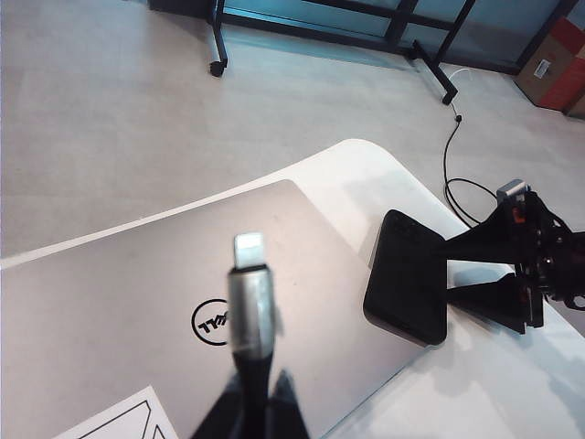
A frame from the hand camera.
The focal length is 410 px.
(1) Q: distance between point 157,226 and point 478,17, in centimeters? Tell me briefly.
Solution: In the real scene, point 157,226 and point 478,17 are separated by 272.8 centimeters, point to point.
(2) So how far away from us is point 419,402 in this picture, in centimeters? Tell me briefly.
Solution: From the viewpoint of this photo, point 419,402 is 35.8 centimeters away.
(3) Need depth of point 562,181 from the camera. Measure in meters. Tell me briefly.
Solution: From where the picture was taken, point 562,181 is about 2.079 meters away.
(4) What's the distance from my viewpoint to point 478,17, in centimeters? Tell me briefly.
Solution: The camera sees point 478,17 at a depth of 249.9 centimeters.
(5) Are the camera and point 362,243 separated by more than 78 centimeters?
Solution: no
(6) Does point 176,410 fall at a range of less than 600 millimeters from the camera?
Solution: yes
